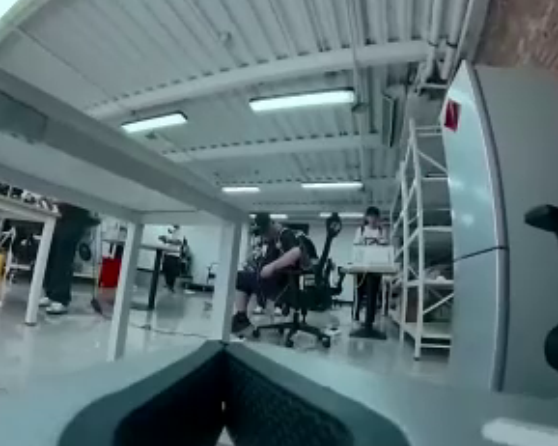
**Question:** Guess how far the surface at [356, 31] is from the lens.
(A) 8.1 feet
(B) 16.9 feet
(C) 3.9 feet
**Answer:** (A) 8.1 feet

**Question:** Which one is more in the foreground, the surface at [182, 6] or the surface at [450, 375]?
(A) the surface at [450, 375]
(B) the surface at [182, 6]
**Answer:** (A) the surface at [450, 375]

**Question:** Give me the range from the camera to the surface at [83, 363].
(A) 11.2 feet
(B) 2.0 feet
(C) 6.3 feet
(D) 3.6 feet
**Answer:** (D) 3.6 feet

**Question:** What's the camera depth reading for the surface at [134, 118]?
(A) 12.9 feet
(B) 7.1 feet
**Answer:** (A) 12.9 feet

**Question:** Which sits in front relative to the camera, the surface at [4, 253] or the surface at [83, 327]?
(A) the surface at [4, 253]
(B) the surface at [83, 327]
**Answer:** (B) the surface at [83, 327]

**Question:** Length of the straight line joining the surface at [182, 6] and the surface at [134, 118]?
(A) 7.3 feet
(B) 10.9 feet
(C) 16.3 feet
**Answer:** (A) 7.3 feet

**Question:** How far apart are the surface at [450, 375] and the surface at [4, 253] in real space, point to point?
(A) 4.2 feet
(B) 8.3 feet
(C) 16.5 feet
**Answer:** (C) 16.5 feet

